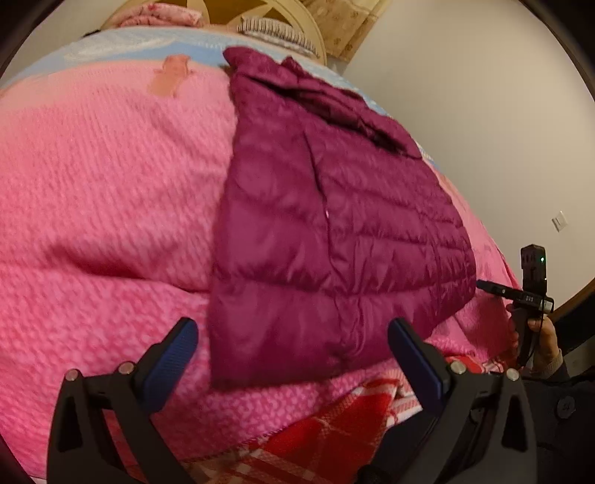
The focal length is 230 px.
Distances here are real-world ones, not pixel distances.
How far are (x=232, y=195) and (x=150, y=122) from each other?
0.107 m

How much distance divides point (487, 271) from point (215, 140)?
54.2 cm

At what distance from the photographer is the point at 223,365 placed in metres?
0.094

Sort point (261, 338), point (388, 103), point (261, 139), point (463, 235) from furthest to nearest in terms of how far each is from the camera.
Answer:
1. point (388, 103)
2. point (463, 235)
3. point (261, 139)
4. point (261, 338)

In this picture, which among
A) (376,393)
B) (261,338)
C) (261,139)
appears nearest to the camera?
(261,338)

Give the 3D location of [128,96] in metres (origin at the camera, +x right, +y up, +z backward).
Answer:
(-0.154, 0.149, -0.136)

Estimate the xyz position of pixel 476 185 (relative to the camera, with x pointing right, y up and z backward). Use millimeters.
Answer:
(1196, 440, -1064)

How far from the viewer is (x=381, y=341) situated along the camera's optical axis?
0.146 metres

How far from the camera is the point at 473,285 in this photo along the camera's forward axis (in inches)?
11.21

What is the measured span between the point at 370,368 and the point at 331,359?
5.3 cm

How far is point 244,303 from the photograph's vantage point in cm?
10.5

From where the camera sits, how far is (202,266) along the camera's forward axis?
0.123m

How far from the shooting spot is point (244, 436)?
0.093 m

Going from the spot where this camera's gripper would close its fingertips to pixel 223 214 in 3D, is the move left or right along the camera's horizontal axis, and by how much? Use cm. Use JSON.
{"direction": "left", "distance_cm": 3.6}

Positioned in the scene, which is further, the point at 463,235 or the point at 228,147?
the point at 463,235

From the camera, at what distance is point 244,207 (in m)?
0.120

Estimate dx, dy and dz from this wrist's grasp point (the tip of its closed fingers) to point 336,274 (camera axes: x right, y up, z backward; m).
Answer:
(0.030, 0.021, -0.017)

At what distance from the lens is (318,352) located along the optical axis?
0.393ft

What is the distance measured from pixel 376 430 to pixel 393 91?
88.84 inches

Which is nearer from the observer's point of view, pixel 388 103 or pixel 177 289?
pixel 177 289

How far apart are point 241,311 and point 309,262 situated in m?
0.050

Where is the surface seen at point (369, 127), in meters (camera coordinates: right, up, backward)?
(0.114, 0.185, -0.283)

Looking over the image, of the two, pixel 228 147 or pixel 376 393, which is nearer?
pixel 376 393

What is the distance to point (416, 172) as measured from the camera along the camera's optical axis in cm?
31.8

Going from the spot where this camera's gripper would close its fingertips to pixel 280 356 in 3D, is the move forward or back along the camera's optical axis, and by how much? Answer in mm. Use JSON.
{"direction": "back", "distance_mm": 23}

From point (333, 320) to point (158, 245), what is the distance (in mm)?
109

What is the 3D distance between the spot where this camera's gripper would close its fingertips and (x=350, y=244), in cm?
6.4
